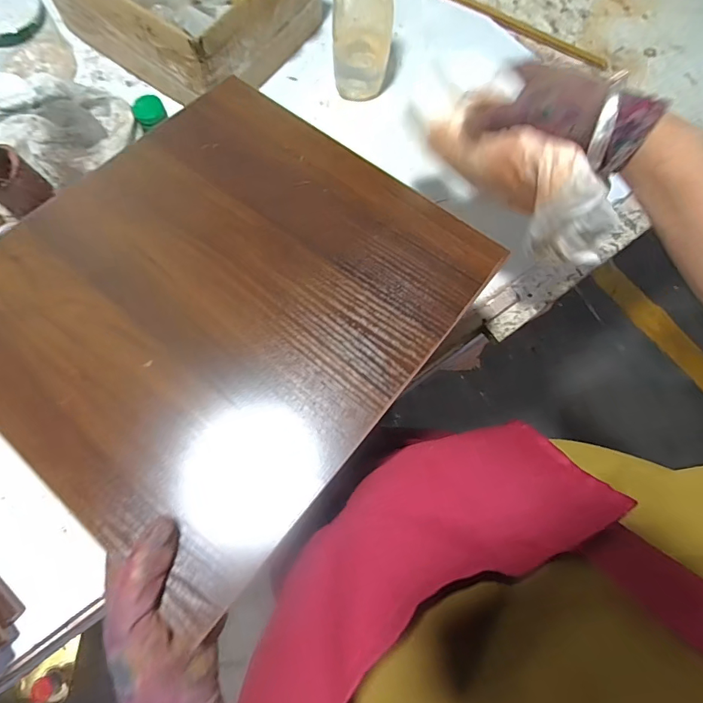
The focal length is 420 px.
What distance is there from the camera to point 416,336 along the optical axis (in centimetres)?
34.0

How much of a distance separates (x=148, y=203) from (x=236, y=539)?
290mm

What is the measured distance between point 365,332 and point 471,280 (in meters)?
0.104

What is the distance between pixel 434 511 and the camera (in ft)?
0.778

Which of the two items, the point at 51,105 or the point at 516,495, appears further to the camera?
the point at 51,105

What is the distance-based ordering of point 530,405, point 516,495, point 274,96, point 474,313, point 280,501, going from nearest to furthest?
point 516,495, point 280,501, point 474,313, point 274,96, point 530,405

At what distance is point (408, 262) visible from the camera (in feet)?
1.199

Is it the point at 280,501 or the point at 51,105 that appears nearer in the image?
the point at 280,501

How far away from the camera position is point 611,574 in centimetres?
18.2

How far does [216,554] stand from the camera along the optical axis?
0.268 m

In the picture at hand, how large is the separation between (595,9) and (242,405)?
895mm

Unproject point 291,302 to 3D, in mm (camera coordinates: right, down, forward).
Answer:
(-50, -40, 340)

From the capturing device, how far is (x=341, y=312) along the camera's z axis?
1.116ft

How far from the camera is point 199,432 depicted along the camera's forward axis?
296 mm

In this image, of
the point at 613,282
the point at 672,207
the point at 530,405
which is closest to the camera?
the point at 672,207

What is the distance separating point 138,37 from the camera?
523mm

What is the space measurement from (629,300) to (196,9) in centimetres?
136.7

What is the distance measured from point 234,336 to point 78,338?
120 mm

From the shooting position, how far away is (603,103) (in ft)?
1.057

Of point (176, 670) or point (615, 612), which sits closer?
point (615, 612)

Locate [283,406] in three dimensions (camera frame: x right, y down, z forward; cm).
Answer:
(-5.1, 4.0, 30.9)

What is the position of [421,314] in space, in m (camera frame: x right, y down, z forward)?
(0.056, -0.031, 0.347)

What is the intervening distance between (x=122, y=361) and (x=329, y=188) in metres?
0.235
